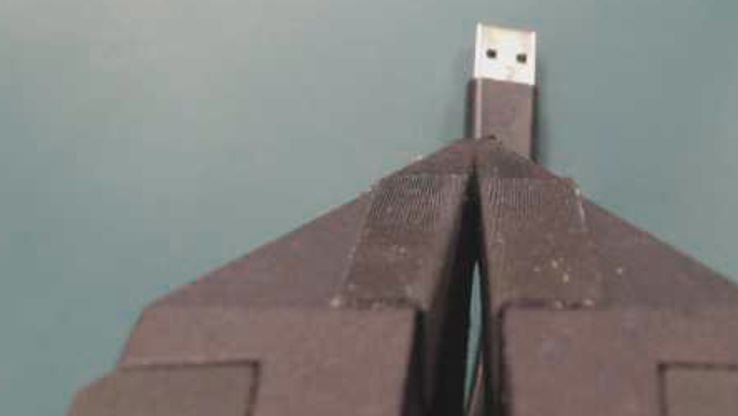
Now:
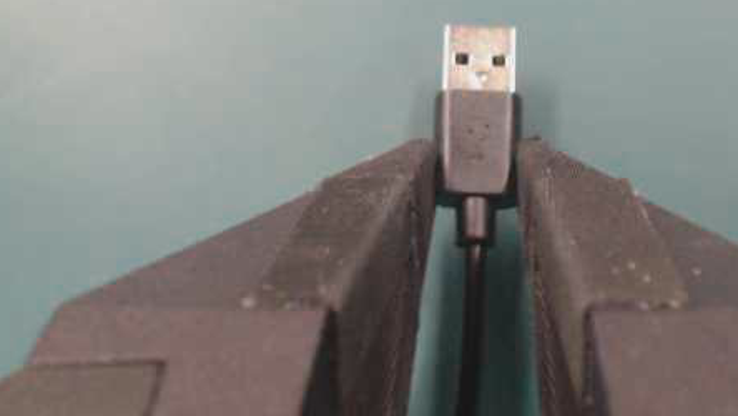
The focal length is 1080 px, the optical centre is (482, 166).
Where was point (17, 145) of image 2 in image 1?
[144, 131]
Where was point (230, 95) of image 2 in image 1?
[340, 125]
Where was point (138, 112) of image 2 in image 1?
[257, 123]
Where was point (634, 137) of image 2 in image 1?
[686, 230]
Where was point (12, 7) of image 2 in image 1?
[161, 10]
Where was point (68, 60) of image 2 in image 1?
[203, 66]
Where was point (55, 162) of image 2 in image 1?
[175, 152]
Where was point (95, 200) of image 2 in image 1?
[205, 193]
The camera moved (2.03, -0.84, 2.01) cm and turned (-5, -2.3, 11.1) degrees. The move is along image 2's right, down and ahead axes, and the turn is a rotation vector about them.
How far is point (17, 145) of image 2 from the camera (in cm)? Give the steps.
Same point in image 1: (144, 131)
Lens distortion: small
Without the rotation = (144, 131) rotated by (5, 2.3, -11.1) degrees = (180, 99)
Parallax in x = 180 - 17 = 163 px
Pixels from centre = 180 - 482 = -302 px
Depth = (focal length * move right - pixels from centre * move ahead) / parallax = (1080 * 2.03 - (-302) * 2.01) / 163 = (2192.4 - (-607.02)) / 163 = 2799.42 / 163 = 17.2 cm
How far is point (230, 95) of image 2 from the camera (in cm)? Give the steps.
Same point in image 1: (340, 125)
Lens distortion: small
Without the rotation = (340, 125) rotated by (5, 2.3, -11.1) degrees = (369, 55)
Parallax in x = 369 - 230 = 139 px
Pixels from centre = 369 - 482 = -113 px
Depth = (focal length * move right - pixels from centre * move ahead) / parallax = (1080 * 2.03 - (-113) * 2.01) / 139 = (2192.4 - (-227.13)) / 139 = 2419.53 / 139 = 17.4 cm
